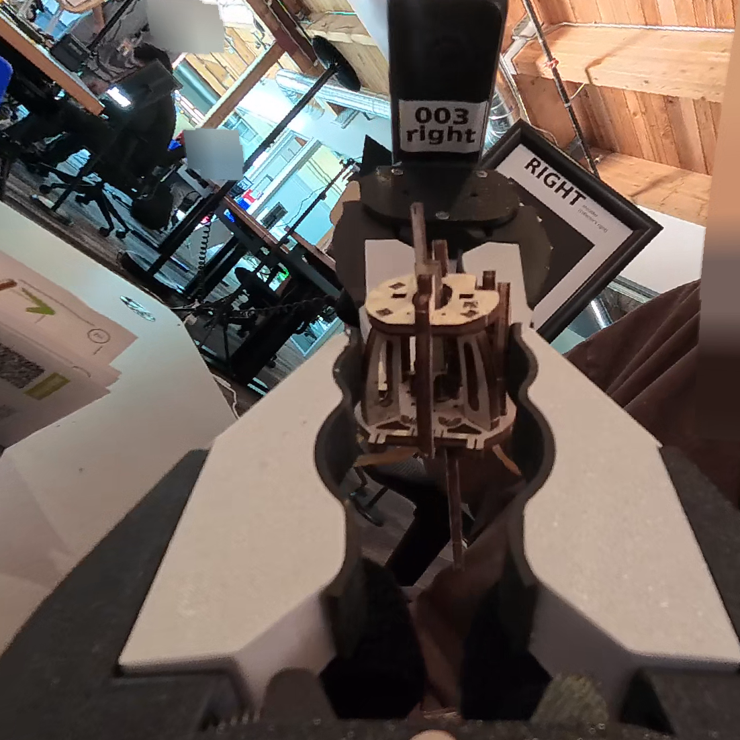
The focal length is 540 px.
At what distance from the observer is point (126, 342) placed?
8.04 inches

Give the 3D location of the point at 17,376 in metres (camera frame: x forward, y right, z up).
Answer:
(0.192, -0.111, -0.003)

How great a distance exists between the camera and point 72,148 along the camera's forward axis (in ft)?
11.589

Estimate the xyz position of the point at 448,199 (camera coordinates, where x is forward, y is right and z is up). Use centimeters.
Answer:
(24.5, 3.7, 7.6)

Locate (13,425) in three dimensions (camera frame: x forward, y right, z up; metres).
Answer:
(0.223, -0.131, -0.022)

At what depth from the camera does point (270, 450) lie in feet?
0.316

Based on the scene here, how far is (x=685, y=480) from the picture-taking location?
0.081 m

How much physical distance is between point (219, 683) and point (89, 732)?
0.042 ft

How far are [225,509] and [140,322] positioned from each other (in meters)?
0.481

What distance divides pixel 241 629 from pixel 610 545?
0.050 m

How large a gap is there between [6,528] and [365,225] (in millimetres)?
174

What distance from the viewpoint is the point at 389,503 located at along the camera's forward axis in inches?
129.77

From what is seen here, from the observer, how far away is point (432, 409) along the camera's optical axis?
139mm

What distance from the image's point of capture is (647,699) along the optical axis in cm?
5.6

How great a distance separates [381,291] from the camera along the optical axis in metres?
0.143

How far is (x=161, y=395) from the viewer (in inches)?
16.23
